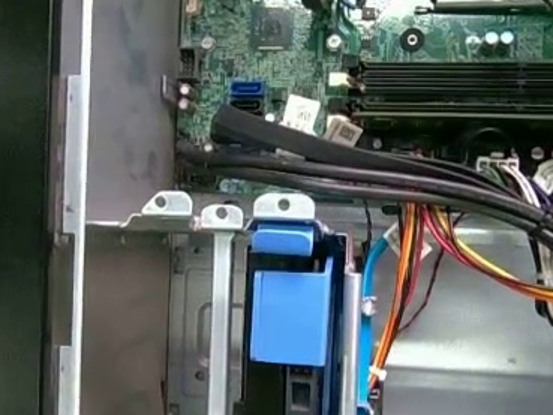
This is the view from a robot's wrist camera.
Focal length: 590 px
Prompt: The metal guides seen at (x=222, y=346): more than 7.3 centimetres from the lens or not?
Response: Yes.

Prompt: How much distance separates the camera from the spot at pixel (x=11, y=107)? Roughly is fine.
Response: Estimated at 16 centimetres.

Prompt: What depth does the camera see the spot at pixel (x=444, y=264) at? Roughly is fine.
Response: The camera is 31 centimetres from the spot at pixel (x=444, y=264).

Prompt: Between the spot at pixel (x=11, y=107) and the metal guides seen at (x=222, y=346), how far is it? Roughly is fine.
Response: Best guess: 9 centimetres.

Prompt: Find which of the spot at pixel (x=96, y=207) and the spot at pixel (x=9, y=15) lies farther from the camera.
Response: The spot at pixel (x=96, y=207), by depth.

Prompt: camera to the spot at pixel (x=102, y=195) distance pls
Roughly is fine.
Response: About 24 centimetres.

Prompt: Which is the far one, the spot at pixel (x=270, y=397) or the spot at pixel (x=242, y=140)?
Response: The spot at pixel (x=242, y=140) sits farther back.

